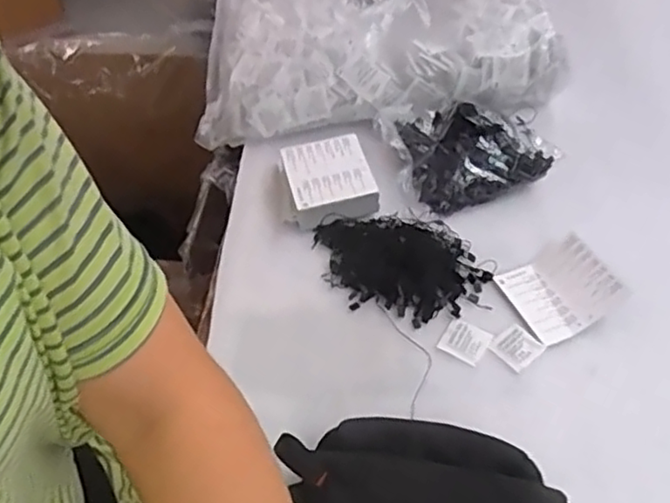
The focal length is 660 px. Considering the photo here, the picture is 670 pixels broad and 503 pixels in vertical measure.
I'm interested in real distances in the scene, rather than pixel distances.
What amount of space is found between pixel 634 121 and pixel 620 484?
94.0cm

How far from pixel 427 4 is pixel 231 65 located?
0.879 ft

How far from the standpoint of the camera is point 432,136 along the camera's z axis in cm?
75.6

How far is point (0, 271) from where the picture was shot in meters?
0.234

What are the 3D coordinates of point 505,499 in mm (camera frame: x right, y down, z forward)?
(126, 183, 491)

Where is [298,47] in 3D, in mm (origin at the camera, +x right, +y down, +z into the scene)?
(-45, -256, 835)

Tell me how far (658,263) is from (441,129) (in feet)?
2.876

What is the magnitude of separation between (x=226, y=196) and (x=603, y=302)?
1.963 ft

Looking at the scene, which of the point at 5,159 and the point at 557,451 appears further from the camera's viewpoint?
the point at 557,451

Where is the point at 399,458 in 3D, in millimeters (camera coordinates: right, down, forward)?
(50, 160, 515)

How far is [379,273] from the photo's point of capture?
68.5 cm

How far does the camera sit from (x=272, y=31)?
860 millimetres

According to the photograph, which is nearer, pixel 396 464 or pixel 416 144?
pixel 396 464

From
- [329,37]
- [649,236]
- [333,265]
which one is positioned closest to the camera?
[333,265]

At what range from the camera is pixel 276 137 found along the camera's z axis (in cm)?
82.7

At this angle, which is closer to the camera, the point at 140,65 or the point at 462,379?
the point at 462,379

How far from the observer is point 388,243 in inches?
27.33

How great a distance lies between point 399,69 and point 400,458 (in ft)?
1.582

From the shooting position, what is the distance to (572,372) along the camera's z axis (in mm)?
607

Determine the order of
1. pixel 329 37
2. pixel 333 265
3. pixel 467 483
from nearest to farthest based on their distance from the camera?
pixel 467 483 < pixel 333 265 < pixel 329 37

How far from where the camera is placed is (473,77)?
2.632 feet

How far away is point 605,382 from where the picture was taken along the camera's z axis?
0.596 m

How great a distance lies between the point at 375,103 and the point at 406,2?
166mm
